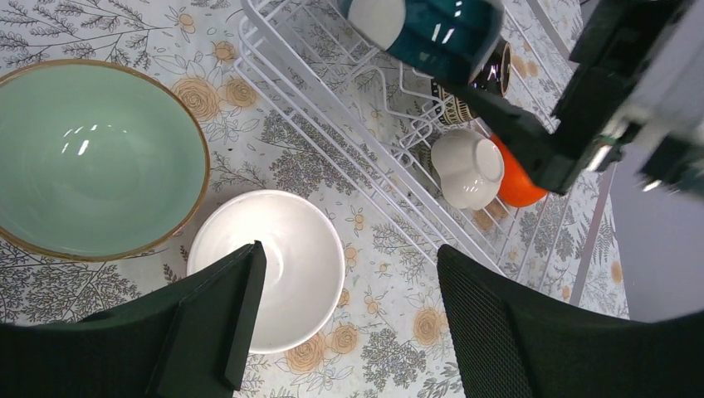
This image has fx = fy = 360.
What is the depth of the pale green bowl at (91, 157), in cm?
21.6
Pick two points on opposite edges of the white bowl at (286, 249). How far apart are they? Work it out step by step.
Real size ≈ 11.7 cm
Opposite edges: (224, 204), (322, 327)
Size in pixels = √((322 − 224)² + (327 − 204)²) = 157 px
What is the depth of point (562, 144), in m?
0.191
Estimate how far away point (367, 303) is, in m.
0.360
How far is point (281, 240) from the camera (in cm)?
31.2
